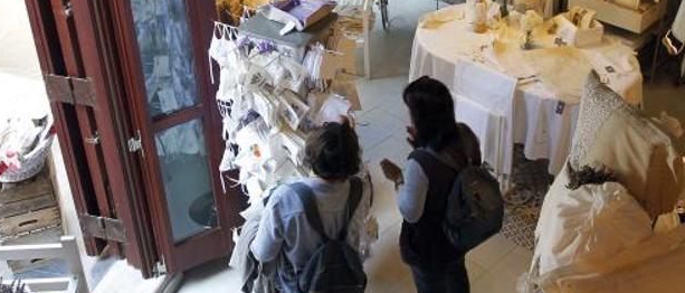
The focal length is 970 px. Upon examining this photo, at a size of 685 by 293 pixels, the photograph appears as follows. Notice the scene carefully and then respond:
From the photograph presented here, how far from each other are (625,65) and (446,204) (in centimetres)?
212

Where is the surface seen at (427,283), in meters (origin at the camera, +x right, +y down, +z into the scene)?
(0.40, 0.64, 4.54)

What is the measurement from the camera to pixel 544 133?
224 inches

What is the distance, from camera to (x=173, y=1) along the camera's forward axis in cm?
490

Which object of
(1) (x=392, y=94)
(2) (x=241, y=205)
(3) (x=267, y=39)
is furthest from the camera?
(1) (x=392, y=94)

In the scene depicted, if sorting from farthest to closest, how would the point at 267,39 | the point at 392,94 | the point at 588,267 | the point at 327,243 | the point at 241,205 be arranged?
the point at 392,94, the point at 241,205, the point at 267,39, the point at 327,243, the point at 588,267

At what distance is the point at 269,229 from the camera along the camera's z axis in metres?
3.92

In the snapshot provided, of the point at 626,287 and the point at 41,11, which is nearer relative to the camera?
the point at 626,287

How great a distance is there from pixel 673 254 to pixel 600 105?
0.55 m

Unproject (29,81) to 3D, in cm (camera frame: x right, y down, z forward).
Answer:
(-193, -41, 601)

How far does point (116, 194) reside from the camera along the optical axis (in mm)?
5209

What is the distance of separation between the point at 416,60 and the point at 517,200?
1102mm

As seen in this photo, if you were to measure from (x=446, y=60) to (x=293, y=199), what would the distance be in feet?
7.86

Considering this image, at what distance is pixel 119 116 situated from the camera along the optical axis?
4.89m

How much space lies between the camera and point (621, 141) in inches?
125

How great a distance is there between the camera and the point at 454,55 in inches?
235

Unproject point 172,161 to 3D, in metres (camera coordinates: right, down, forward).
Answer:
(-0.92, 0.08, 5.29)

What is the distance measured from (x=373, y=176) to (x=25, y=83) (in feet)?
7.40

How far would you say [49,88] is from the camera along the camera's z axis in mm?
4942

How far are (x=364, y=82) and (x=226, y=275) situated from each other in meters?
2.44

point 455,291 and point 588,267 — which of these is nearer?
point 588,267

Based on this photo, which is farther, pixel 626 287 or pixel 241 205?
pixel 241 205

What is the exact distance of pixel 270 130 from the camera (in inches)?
190
